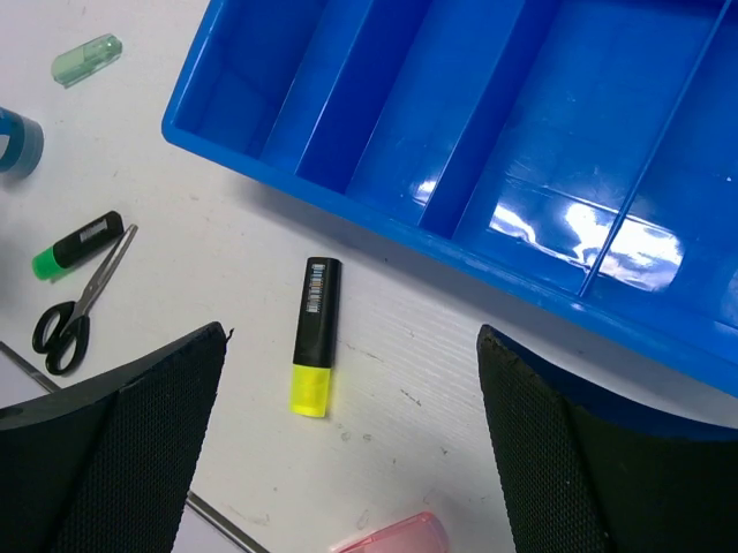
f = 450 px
Which is closer: the surface at <65, 186>, the surface at <344, 457>?
the surface at <344, 457>
Please report the distance between the lens and the surface at <216, 103>.
29 centimetres
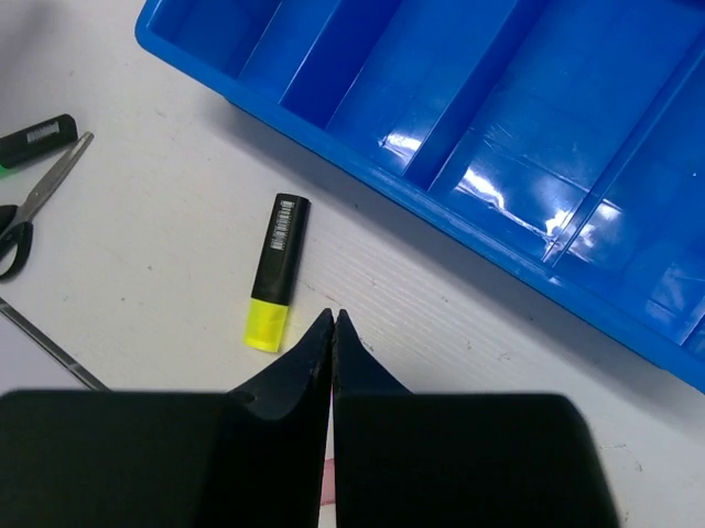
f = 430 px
Please report the distance between the lens and the surface at <685, 392>.
22 centimetres
